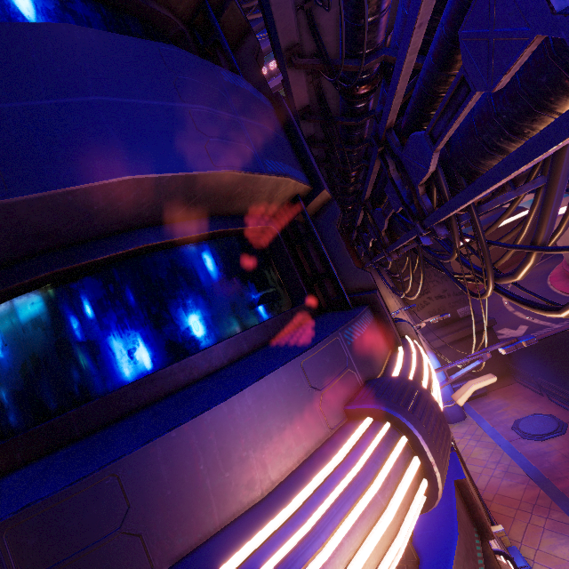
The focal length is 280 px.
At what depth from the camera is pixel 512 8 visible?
2.29 m

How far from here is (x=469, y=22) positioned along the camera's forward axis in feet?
8.97

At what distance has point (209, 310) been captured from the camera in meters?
2.76

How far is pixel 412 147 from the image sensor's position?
5.03 meters

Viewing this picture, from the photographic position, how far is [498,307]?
34938 mm

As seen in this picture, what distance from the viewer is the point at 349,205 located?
1543 cm

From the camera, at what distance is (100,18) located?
10.3ft

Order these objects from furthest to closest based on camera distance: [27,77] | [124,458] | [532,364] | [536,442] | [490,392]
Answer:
[532,364] → [490,392] → [536,442] → [27,77] → [124,458]

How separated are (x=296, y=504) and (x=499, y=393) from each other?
21968mm

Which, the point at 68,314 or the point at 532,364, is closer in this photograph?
the point at 68,314

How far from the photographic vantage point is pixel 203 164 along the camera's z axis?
238cm

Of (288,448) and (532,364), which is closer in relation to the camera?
(288,448)

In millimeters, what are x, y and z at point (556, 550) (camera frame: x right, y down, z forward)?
(8555, 8387, 8961)

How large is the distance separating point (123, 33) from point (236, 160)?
2.32 metres

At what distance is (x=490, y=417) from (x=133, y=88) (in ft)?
69.2

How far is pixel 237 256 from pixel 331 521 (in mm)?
2418

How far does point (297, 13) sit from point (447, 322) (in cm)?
2094

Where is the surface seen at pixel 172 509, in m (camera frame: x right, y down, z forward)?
(-0.65, 1.31, 1.65)

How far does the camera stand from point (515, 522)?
10289 mm

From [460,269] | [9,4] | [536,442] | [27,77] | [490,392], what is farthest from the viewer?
[460,269]

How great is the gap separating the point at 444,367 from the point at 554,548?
332 inches

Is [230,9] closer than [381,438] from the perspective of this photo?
No

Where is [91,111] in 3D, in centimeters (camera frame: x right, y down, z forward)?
(-138, -124, 203)
